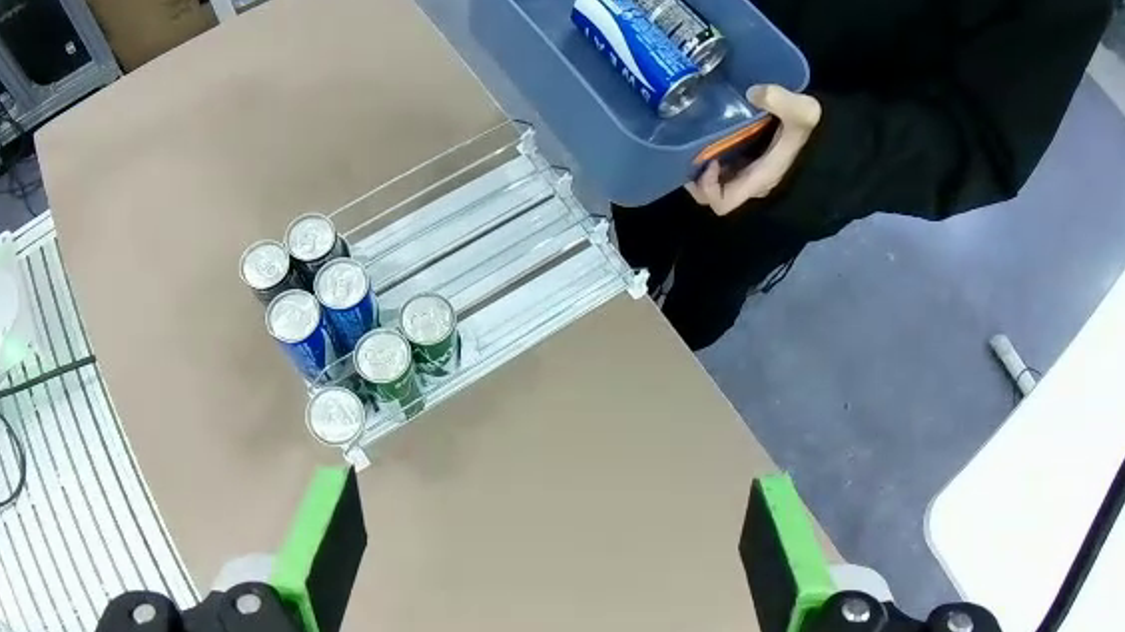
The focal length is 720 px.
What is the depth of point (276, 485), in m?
0.703
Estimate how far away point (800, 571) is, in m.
0.101
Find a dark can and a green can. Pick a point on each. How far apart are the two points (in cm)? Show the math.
Dark can: at (691, 32), depth ≈ 59.3 cm
Green can: at (429, 321), depth ≈ 63.8 cm
Gap across the image ≈ 34.4 cm
Depth gap = 63.8 − 59.3 = 4.5 cm
Distance = √(gap across the image² + depth gap²) = √(34.4² + 4.5²) = 34.7 cm
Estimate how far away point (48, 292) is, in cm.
90.2
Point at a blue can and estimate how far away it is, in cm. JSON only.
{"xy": [651, 62], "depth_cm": 57.5}
